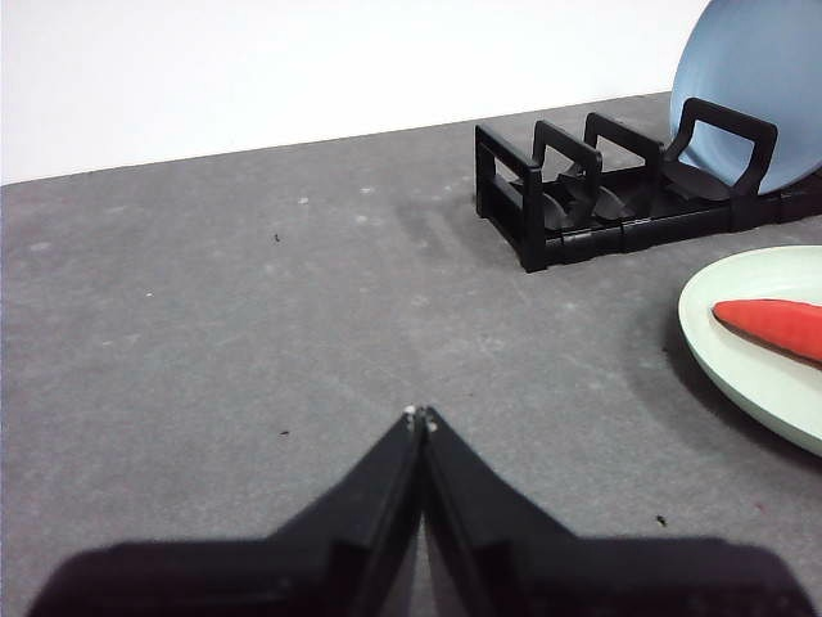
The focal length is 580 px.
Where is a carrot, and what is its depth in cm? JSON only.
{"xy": [786, 324], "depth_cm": 31.7}
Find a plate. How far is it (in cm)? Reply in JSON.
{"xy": [775, 386], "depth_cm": 30.4}
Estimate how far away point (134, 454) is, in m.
0.299
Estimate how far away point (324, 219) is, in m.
0.531
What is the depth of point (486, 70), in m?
0.764
